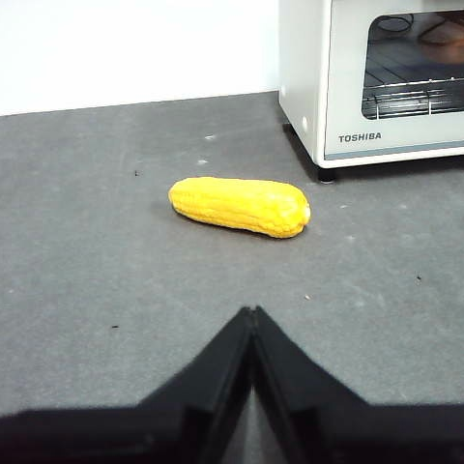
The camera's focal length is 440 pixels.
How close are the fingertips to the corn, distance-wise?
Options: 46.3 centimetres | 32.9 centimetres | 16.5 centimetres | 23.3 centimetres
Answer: 23.3 centimetres
